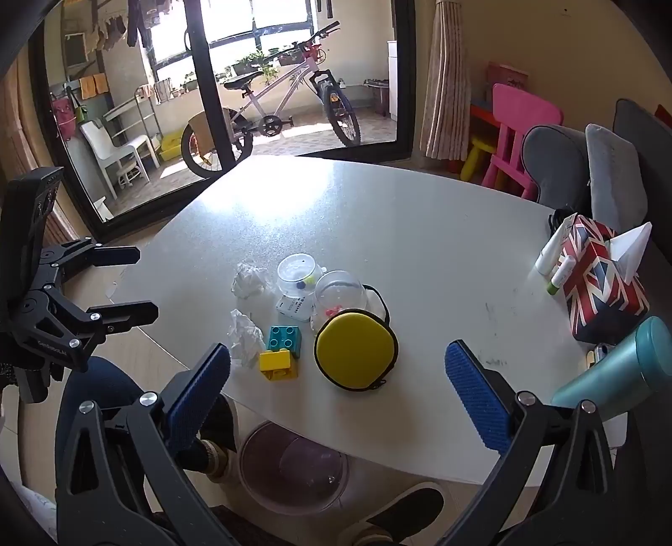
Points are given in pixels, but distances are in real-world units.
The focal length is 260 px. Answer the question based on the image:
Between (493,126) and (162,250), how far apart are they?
1.61 meters

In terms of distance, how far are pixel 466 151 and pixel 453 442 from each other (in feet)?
4.76

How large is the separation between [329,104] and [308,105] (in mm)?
1292

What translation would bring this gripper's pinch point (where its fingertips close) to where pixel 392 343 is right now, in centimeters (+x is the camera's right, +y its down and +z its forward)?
(5.2, 3.0, 10.3)

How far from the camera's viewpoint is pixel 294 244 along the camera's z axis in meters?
0.40

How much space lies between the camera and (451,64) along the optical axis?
857 millimetres

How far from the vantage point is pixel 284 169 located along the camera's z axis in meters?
0.58

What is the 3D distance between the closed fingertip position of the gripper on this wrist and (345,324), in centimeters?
11.1

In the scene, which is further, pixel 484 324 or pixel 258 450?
pixel 258 450

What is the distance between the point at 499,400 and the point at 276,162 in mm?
678

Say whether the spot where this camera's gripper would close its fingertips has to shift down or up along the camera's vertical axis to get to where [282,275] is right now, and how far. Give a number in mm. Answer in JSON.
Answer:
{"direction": "up", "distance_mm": 33}

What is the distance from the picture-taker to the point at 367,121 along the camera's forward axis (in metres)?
2.14

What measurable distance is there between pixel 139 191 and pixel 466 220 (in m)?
2.50

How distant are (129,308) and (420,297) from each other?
0.30 m

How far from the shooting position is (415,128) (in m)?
1.35

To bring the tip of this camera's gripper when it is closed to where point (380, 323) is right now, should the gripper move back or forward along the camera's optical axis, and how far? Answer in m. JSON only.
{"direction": "forward", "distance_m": 0.111}

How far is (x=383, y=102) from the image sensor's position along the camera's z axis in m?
2.10

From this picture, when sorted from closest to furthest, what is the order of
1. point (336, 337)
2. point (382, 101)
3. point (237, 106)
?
point (336, 337) → point (237, 106) → point (382, 101)

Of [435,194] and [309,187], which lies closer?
[435,194]

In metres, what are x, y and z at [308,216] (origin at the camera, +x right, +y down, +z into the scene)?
(-0.048, -0.098, 0.443)

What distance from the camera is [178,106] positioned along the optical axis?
2.02 m

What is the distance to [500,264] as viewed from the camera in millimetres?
333

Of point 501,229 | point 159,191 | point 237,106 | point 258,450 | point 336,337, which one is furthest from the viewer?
point 159,191

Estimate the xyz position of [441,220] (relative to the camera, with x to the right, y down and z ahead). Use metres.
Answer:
(0.178, -0.088, 0.407)

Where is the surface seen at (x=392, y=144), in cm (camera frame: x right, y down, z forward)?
(35.1, -80.4, 145.7)

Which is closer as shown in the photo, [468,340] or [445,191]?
[468,340]

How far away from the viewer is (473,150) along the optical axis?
1.18m
